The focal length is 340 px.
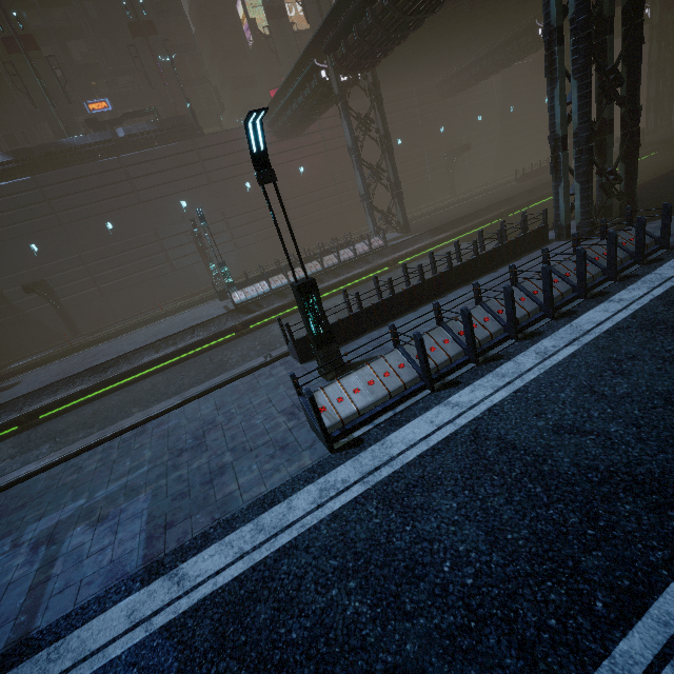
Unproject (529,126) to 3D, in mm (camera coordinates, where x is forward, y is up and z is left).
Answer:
(44375, 27665, -25308)

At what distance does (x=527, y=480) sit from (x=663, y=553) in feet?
4.36

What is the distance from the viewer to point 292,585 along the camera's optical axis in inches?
159

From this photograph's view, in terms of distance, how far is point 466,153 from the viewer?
41.3m

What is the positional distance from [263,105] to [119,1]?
17191 mm

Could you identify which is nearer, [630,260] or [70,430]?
[630,260]

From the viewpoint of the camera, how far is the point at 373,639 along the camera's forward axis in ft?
10.9

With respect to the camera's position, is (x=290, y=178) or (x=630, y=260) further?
(x=290, y=178)

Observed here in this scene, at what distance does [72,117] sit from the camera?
28531 mm

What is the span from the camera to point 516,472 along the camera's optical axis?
178 inches

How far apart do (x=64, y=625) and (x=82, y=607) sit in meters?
0.23

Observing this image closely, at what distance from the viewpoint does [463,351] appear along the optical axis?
7.15m

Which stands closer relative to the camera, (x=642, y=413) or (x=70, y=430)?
(x=642, y=413)

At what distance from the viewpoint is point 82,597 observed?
477cm

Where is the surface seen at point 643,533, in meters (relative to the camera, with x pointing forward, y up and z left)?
(3.45, -2.01, -3.14)

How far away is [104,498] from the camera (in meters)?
6.71

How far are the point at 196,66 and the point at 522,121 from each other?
39861mm

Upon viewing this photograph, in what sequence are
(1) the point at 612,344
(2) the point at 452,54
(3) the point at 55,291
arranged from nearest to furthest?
(1) the point at 612,344 → (3) the point at 55,291 → (2) the point at 452,54

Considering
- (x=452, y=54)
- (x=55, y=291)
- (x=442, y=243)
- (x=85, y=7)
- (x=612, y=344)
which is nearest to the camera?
(x=612, y=344)

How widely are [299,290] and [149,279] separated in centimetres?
2773

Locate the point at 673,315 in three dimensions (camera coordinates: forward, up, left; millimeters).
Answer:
(6578, 421, -6568)

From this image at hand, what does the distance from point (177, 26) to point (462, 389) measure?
46.9m

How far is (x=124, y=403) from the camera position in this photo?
14047 millimetres
